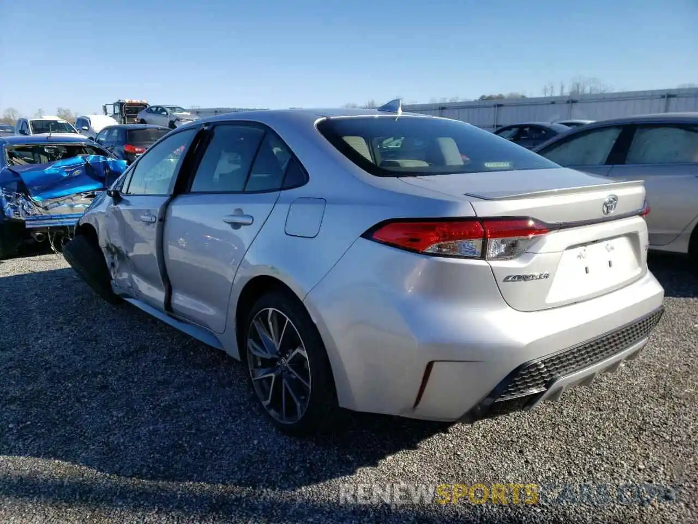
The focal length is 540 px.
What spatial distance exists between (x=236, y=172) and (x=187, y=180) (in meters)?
0.52

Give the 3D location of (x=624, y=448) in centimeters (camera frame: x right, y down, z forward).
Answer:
(129, 87, 252)

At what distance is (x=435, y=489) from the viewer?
7.50ft

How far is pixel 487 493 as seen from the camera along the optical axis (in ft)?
7.39

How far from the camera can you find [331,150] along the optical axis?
256 cm

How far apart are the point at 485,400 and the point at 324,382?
2.32 ft

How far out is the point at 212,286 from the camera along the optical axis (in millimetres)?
3031

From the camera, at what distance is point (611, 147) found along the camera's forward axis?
556cm

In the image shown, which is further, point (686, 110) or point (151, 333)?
point (686, 110)

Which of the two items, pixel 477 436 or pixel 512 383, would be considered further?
pixel 477 436

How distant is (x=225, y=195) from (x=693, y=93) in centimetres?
2154

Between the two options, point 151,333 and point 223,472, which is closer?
point 223,472

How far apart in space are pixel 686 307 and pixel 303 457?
3.57 meters

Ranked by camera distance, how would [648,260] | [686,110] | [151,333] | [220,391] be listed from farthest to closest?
[686,110] → [648,260] → [151,333] → [220,391]

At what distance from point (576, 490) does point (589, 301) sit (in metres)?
0.79

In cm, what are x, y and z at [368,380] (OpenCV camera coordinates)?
(8, 48, 220)

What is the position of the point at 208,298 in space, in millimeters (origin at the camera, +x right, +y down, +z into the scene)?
(-819, 214, 3121)

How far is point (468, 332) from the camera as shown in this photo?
199 cm

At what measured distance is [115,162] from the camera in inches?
300

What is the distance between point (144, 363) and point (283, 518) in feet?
6.19

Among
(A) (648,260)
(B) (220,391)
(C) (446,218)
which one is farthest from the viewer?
(A) (648,260)

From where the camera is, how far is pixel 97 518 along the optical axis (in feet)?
7.11

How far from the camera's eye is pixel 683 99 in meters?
19.5
